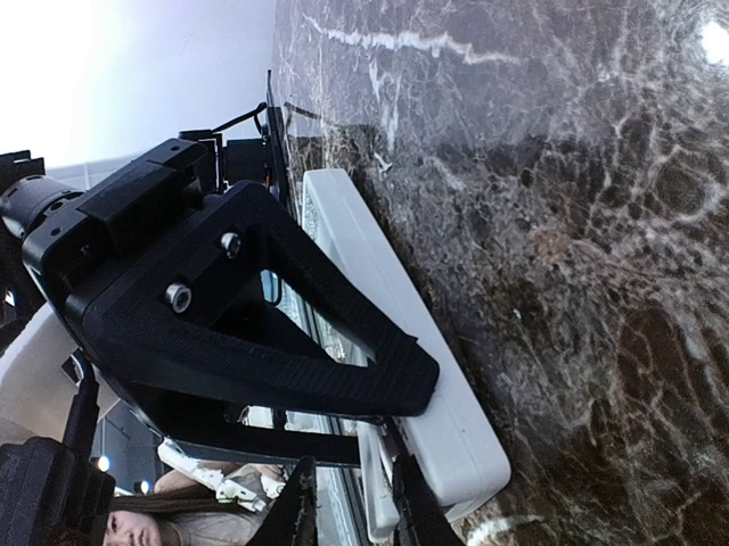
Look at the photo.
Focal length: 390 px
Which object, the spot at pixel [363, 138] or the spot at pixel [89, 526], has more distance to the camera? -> the spot at pixel [363, 138]
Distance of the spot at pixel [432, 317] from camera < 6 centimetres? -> no
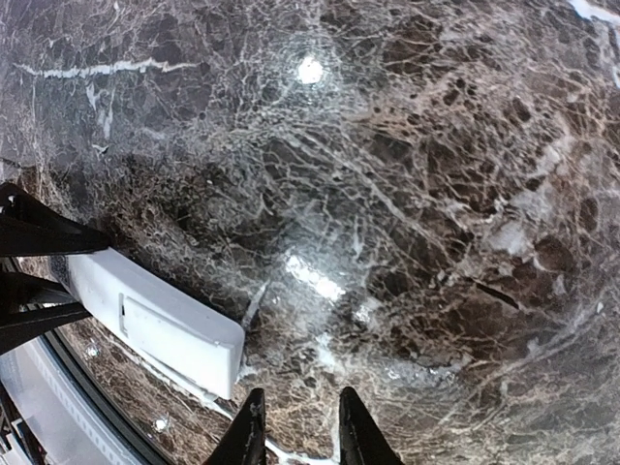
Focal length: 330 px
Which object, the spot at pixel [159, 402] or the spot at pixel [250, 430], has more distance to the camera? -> the spot at pixel [159, 402]
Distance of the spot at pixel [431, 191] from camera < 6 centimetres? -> no
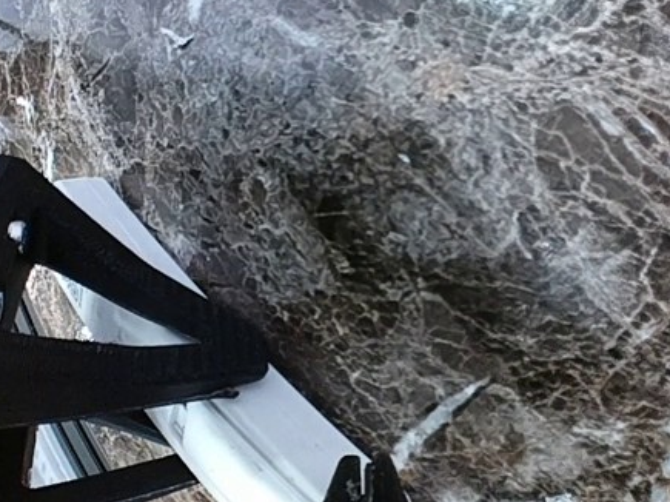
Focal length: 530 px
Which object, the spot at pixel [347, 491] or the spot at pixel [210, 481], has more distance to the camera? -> the spot at pixel [210, 481]
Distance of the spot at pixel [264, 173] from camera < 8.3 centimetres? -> no
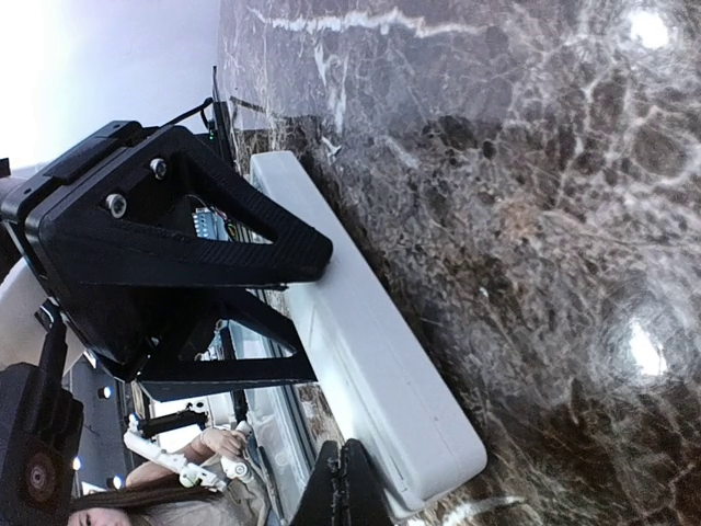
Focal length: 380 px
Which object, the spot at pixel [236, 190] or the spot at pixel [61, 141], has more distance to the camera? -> the spot at pixel [61, 141]
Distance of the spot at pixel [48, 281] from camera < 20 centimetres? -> yes
